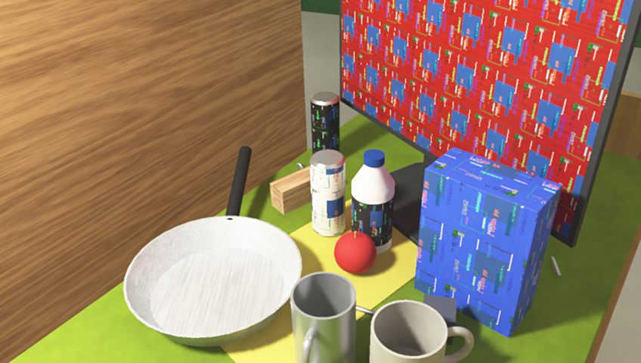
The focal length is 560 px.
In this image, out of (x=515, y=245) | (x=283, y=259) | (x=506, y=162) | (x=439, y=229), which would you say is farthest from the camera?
(x=283, y=259)

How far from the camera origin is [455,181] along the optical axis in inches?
25.74

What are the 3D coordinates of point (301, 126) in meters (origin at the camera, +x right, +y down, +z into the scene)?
(-0.053, -0.151, 1.533)

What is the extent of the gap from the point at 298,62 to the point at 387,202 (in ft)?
2.400

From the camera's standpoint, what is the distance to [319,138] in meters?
1.029

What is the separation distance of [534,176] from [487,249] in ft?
0.332

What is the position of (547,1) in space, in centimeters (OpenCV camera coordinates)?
(25.3, -20.0, 62.1)

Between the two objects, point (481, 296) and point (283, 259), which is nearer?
point (481, 296)

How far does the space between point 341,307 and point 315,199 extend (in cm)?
21.0

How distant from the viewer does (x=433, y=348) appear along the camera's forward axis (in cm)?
66.5

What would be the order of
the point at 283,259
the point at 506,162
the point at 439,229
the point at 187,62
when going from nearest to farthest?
the point at 439,229
the point at 506,162
the point at 283,259
the point at 187,62

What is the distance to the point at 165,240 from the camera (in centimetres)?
82.7

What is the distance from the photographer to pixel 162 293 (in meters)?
0.783

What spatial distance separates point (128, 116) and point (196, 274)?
1.286 ft

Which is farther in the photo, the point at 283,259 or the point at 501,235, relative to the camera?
the point at 283,259

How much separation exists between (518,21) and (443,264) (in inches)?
12.37

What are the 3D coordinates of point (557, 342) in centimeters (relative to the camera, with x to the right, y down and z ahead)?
(29.8, 20.3, 70.0)

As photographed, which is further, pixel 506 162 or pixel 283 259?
pixel 283 259

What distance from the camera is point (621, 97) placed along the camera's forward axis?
106.1 cm

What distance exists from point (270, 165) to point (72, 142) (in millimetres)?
589

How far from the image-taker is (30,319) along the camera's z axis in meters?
1.006

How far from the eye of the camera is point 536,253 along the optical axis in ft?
2.163

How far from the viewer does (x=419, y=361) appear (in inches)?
23.16
